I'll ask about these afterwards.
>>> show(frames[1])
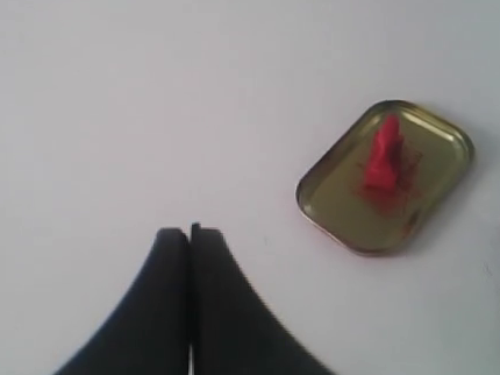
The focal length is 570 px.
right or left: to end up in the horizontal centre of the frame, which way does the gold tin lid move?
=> Left
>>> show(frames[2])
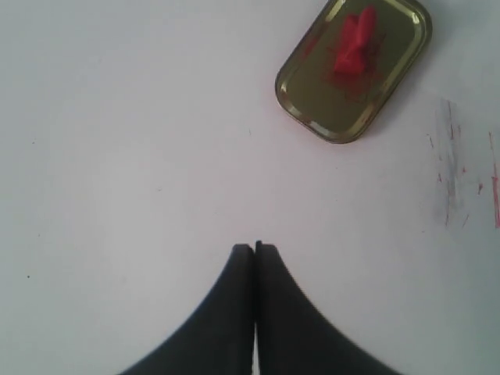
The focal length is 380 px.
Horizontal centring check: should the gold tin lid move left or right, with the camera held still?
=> Left
